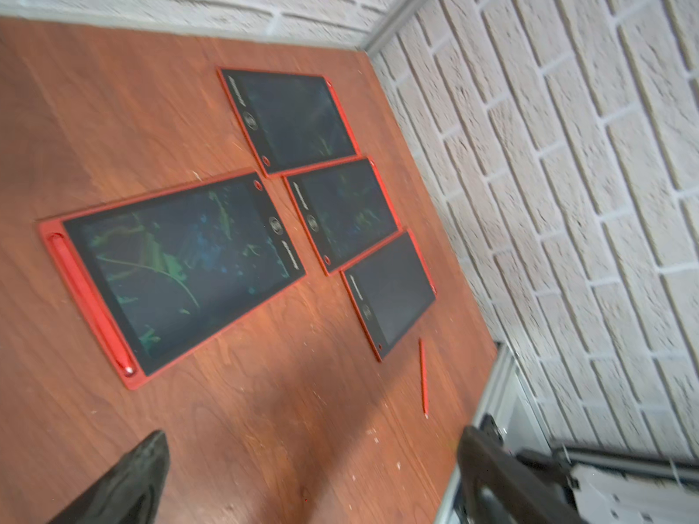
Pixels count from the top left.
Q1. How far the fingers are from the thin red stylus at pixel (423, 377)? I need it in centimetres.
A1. 43.8 centimetres

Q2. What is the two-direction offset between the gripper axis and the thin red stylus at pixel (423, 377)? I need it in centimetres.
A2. right 17.4 centimetres, down 27.7 centimetres

